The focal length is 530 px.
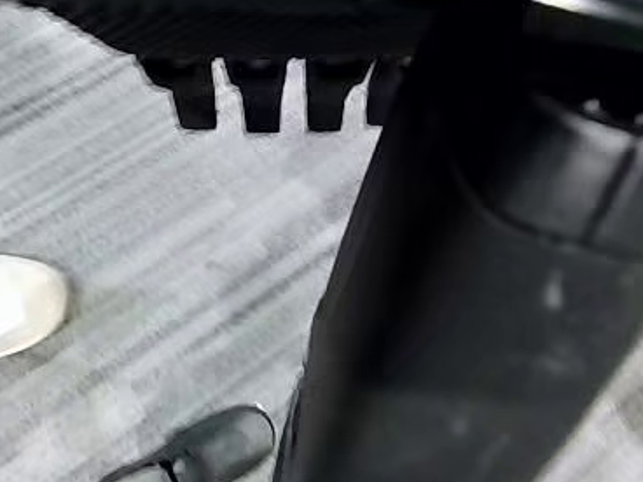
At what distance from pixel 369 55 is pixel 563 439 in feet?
0.200

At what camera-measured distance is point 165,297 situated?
1.893ft

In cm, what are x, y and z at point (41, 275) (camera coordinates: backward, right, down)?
(-51.9, -27.8, 3.4)

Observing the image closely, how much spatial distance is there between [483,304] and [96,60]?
653mm

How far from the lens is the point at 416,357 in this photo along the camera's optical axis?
65 millimetres

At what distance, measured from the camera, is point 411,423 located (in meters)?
0.072

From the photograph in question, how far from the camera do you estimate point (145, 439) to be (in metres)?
0.553

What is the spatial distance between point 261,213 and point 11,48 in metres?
0.351

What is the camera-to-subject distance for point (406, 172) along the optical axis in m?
0.060

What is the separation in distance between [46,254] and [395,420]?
580 mm

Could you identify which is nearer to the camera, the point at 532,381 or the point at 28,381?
the point at 532,381

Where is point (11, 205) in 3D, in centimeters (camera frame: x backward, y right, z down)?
(-56.6, -33.9, -3.9)

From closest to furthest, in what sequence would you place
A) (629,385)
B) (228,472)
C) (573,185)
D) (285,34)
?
1. (573,185)
2. (285,34)
3. (228,472)
4. (629,385)

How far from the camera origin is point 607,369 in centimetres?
6.5

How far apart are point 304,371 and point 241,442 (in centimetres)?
49.2

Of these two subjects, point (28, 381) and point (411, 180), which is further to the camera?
point (28, 381)

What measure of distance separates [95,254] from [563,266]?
1.916 ft

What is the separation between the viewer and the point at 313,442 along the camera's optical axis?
0.268ft

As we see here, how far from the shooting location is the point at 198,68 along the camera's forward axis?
11.6cm

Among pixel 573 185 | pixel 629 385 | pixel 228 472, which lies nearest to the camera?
pixel 573 185

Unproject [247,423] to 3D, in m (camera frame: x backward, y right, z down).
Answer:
(-0.550, -0.076, 0.184)

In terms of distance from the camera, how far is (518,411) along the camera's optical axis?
2.68 inches

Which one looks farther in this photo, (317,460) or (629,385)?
(629,385)
